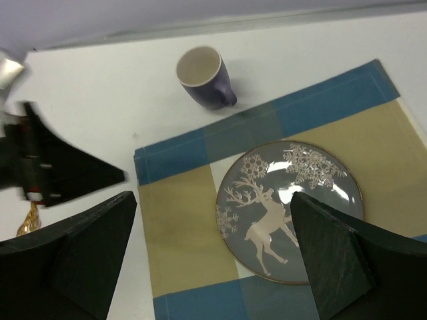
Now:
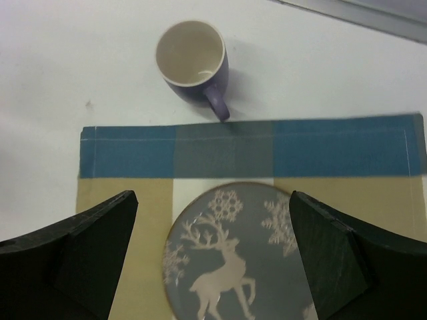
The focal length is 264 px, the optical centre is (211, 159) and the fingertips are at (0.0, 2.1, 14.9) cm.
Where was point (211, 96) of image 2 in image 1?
[220, 87]
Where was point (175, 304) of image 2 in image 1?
[237, 252]
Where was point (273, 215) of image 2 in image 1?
[293, 162]
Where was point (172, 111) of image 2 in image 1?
[196, 119]
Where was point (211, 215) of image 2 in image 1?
[245, 177]
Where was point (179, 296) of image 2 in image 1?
[238, 246]
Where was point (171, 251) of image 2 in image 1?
[221, 213]
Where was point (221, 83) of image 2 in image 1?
[225, 80]
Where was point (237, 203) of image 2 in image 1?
[262, 162]
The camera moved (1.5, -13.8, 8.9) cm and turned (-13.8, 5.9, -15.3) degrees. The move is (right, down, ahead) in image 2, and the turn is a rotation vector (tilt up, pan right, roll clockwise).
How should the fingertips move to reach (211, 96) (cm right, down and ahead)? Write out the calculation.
Same point in image 1: (220, 87)
Lens distortion: small
With the camera's turn undone = (220, 87) rotated by (13.8, -5.9, 15.3) degrees = (222, 15)
Parallax in y = 15 - 96 = -81 px
Pixels from centre = 15 - 159 = -144 px
Depth = (focal length · move down - pixels from centre · move ahead) / parallax = (264 · (-13.8) - (-144) · 8.9) / (-81) = (-3643.2 - (-1281.6)) / (-81) = -2361.6 / (-81) = 29.2 cm
Right of the camera = (x - centre x) · depth / focal length = (211 - 211) · 29.2 / 264 = 0.0 cm
Down from the camera = (y - centre y) · depth / focal length = (96 - 159) · 29.2 / 264 = -7.0 cm
Offset = (right, down, depth) - fingertips = (0.0, -7.0, 29.2) - (0.0, 2.1, 14.9) = (0.0, -9.1, 14.3) cm
If I closed now, would that point be between the fingertips? no
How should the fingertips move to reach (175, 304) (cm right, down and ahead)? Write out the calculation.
Same point in image 1: (237, 252)
Lens distortion: small
With the camera's turn undone = (237, 252) rotated by (13.8, -5.9, 15.3) degrees = (193, 185)
Parallax in y = 185 - 304 = -119 px
Pixels from centre = 185 - 159 = 26 px
Depth = (focal length · move down - pixels from centre · move ahead) / parallax = (264 · (-13.8) - 26 · 8.9) / (-119) = (-3643.2 - 231.4) / (-119) = -3874.6 / (-119) = 32.6 cm
Right of the camera ≈ -4.4 cm
Down from the camera ≈ 18.2 cm
Offset = (right, down, depth) - fingertips = (-4.4, 18.2, 32.6) - (0.0, 2.1, 14.9) = (-4.4, 16.1, 17.7) cm
If I closed now, would that point be between the fingertips? no
